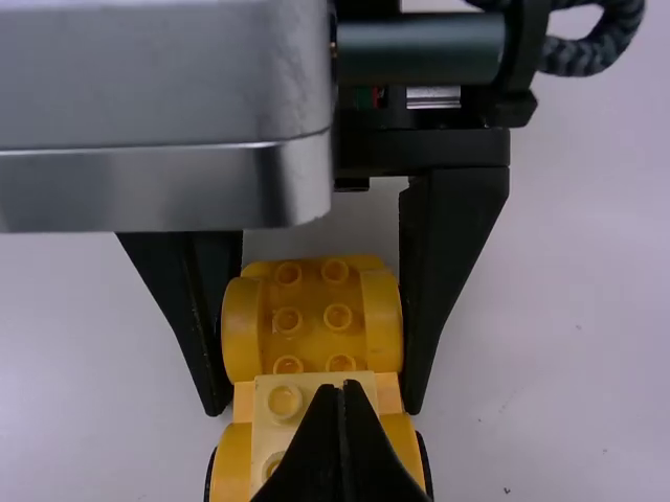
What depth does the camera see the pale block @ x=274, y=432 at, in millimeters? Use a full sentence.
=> The estimated depth of the pale block @ x=274, y=432 from the camera is 99 millimeters.
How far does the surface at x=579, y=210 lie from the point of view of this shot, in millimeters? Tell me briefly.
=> The surface at x=579, y=210 is at a depth of 172 millimeters.
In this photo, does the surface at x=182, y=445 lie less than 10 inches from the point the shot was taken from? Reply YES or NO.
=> YES
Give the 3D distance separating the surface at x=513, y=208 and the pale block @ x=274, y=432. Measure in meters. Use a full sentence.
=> The actual distance between the surface at x=513, y=208 and the pale block @ x=274, y=432 is close to 0.133 meters.
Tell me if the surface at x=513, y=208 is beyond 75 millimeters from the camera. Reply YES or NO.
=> YES
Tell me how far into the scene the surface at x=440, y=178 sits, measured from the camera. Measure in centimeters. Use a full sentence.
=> The estimated depth of the surface at x=440, y=178 from the camera is 9.3 centimeters.
